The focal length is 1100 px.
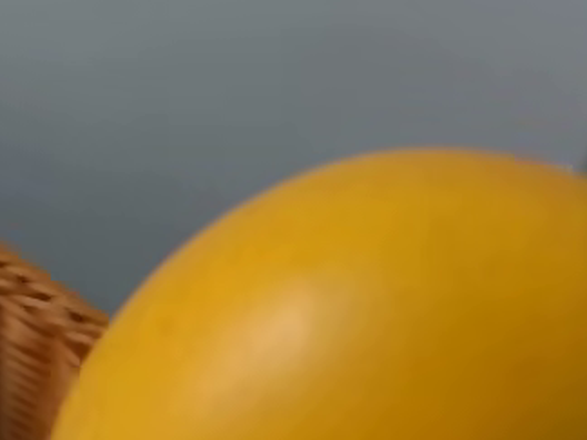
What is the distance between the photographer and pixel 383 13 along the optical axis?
388mm

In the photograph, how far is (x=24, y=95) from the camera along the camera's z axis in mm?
505

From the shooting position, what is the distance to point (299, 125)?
0.437 meters

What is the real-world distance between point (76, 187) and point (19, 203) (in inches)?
1.70

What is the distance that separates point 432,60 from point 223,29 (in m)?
0.086

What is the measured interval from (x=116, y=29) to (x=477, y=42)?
157 millimetres

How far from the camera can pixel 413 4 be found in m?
0.380

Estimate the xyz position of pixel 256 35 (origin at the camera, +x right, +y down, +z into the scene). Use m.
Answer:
(-0.014, -0.070, 0.421)

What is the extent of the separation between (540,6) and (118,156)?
215 millimetres

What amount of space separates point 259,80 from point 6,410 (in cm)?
15.9

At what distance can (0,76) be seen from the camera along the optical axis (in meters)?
0.506

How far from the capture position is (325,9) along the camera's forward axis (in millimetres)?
399

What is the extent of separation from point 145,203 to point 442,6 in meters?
0.188

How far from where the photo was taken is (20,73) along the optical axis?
0.498 m

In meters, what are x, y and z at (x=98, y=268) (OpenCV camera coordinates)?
(-0.097, 0.024, 0.548)

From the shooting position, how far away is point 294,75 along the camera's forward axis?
42.4 centimetres

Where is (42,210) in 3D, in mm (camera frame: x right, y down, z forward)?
(-123, -4, 543)

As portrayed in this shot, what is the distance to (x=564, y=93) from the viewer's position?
0.372 m
